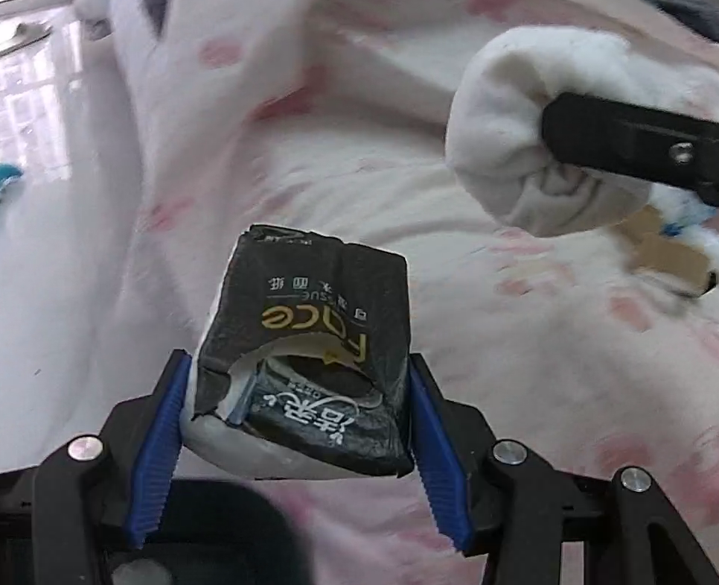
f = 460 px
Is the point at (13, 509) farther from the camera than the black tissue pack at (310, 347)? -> no
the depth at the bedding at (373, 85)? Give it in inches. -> 10.0 in
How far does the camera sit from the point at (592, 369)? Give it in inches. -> 7.3 in
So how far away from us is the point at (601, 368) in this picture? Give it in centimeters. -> 18.5 cm
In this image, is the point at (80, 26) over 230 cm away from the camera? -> no
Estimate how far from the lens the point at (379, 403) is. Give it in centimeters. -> 10.8 cm
